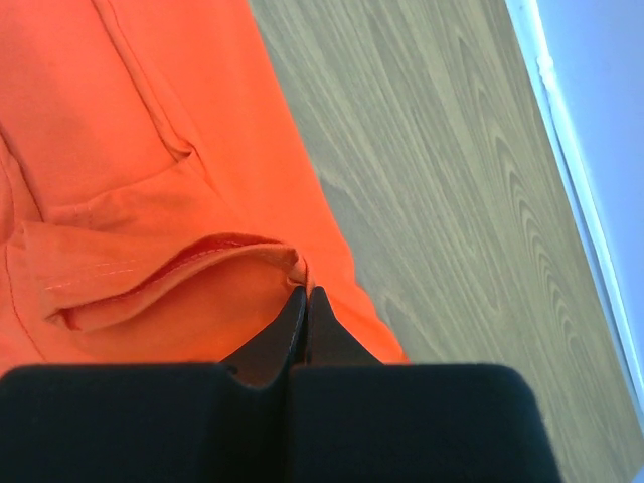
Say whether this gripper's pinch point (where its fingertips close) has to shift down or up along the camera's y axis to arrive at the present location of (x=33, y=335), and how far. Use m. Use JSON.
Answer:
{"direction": "down", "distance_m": 0.028}

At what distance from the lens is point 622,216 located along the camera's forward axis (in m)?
0.424

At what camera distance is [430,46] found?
0.311m

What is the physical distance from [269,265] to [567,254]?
1.149 ft

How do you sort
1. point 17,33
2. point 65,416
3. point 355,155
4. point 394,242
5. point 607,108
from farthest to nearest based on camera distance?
1. point 607,108
2. point 394,242
3. point 355,155
4. point 17,33
5. point 65,416

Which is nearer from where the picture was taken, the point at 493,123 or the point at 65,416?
the point at 65,416

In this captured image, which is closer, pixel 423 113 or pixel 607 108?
pixel 423 113

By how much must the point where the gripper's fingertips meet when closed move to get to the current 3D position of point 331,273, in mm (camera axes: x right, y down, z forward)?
(10, 0, 122)

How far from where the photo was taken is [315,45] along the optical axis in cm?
26.9

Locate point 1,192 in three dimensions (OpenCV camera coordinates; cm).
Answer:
(-15.9, -2.5, 19.3)

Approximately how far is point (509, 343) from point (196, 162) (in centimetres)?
32.9

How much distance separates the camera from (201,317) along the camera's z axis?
22.0 cm

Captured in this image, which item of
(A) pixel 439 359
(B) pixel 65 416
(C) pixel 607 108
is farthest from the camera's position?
(C) pixel 607 108

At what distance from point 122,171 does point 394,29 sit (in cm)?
21.8

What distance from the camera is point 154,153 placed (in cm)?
22.8

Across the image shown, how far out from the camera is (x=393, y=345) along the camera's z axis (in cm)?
30.1

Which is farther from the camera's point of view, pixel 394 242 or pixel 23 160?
pixel 394 242

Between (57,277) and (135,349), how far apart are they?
0.181 ft

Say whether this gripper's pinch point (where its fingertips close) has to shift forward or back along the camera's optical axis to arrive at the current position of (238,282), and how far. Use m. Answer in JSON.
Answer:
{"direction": "forward", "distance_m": 0.062}

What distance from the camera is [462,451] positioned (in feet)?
0.096

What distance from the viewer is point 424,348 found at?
33.5cm

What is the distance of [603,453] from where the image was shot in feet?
1.562

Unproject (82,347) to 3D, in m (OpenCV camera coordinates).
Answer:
(-0.130, 0.055, 0.211)

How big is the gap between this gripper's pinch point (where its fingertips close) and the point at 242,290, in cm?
7.5

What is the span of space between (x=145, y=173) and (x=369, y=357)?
0.192m

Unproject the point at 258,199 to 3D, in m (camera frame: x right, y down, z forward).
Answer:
(-0.042, -0.028, 0.251)

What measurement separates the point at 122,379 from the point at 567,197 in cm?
46.0
